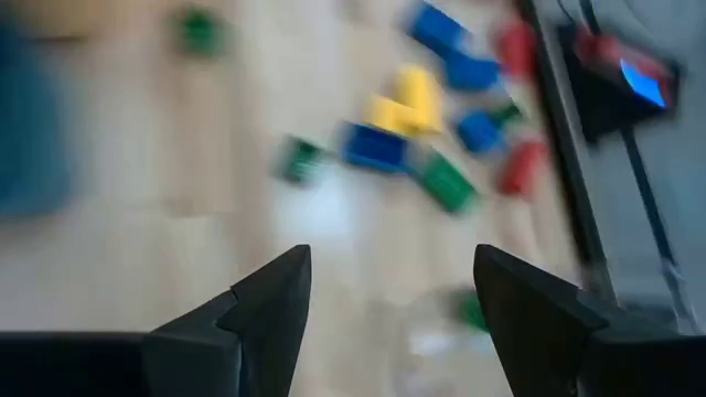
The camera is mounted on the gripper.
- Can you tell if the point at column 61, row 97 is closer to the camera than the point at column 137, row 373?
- no
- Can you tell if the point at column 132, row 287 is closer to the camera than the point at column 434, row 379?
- yes
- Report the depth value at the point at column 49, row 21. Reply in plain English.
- Its depth is about 28.8 centimetres.
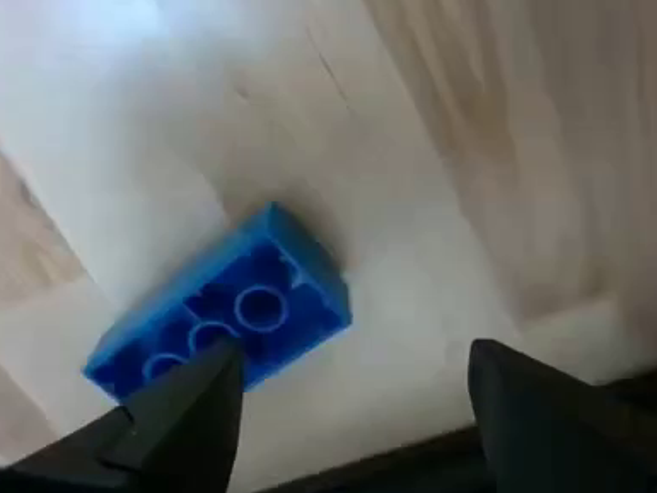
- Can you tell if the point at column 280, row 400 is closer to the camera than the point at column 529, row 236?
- no
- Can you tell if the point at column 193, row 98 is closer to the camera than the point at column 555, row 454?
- no
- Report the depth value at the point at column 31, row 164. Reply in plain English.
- Its depth is about 13.3 centimetres.
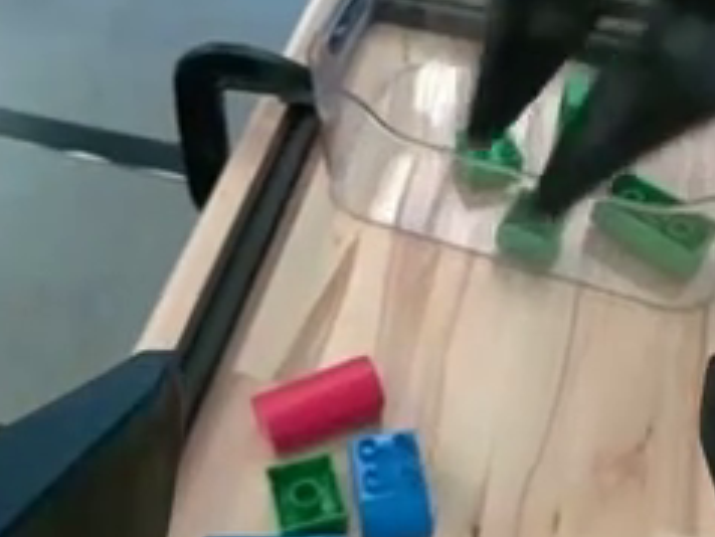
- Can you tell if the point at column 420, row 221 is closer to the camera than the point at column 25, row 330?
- yes
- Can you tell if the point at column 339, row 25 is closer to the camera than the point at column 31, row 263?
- yes
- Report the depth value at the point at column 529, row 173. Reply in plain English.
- Its depth is about 59.2 centimetres.
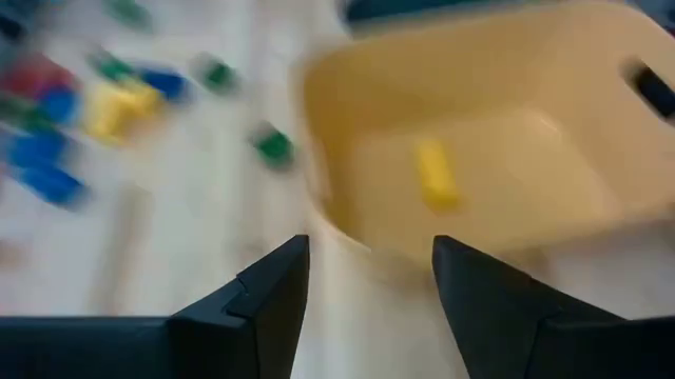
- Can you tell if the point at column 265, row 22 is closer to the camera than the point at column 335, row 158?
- no
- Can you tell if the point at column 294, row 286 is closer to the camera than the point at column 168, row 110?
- yes
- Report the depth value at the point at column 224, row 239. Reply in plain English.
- Its depth is about 30.7 centimetres.
